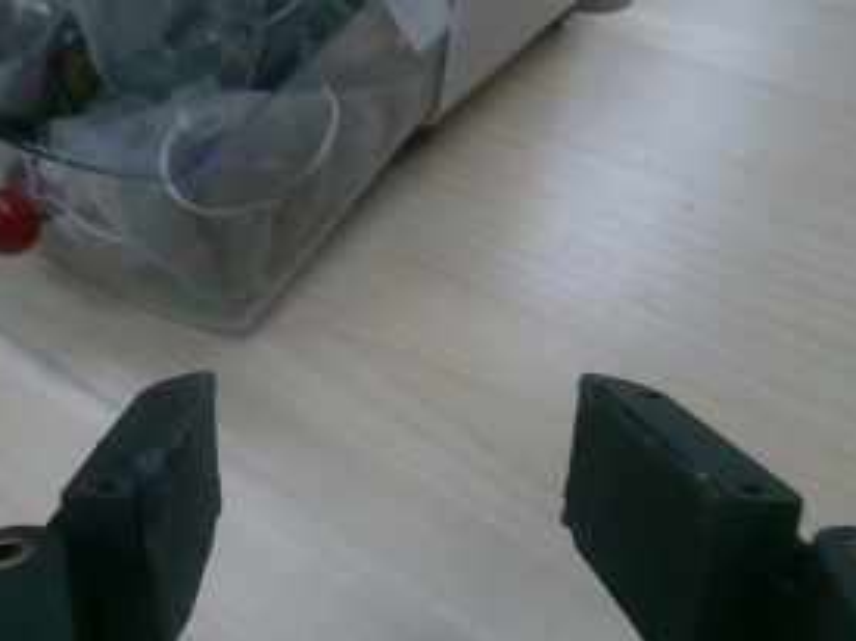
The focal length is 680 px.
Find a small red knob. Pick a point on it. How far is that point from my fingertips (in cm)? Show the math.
Where the fingertips would meet: pixel (385, 412), depth ≈ 11.2 cm
Small red knob: pixel (1, 213), depth ≈ 16.9 cm
Ahead = object depth - fingertip depth = 16.9 - 11.2 = 5.7 cm
Right of the fingertips ≈ -9.2 cm
Down from the fingertips ≈ -4.7 cm
Straight-line distance = √(ahead² + right² + down²) = √(5.7² + (-9.2)² + (-4.7)²) = 11.8 cm
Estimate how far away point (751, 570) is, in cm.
7.0
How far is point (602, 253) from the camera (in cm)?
21.6
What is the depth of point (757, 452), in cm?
17.2
